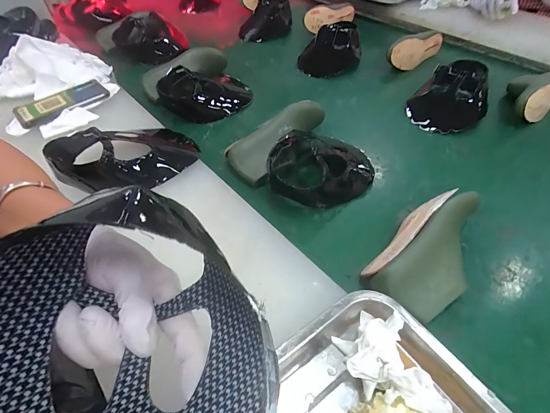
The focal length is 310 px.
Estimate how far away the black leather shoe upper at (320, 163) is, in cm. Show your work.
Edge pixels: (266, 169), (374, 169)
True span ≈ 17.9 cm
Span in pixels = 374 - 266 = 108 px
Distance from the camera = focal length * true span / span in pixels = 310 * 17.9 / 108 = 51.4 cm
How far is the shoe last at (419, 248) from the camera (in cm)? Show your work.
Edge pixels: (477, 192), (390, 297)
True span ≈ 17.3 cm
Span in pixels = sqrt((477 - 390)^2 + (297 - 192)^2) = 136 px
Distance from the camera = focal length * true span / span in pixels = 310 * 17.3 / 136 = 39.4 cm
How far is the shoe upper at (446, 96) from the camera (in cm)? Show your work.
Edge pixels: (405, 103), (487, 103)
True span ≈ 16.6 cm
Span in pixels = 487 - 405 = 82 px
Distance from the camera = focal length * true span / span in pixels = 310 * 16.6 / 82 = 62.8 cm
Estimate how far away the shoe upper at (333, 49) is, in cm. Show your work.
Edge pixels: (298, 57), (361, 57)
True span ≈ 16.3 cm
Span in pixels = 361 - 298 = 63 px
Distance from the camera = focal length * true span / span in pixels = 310 * 16.3 / 63 = 80.2 cm
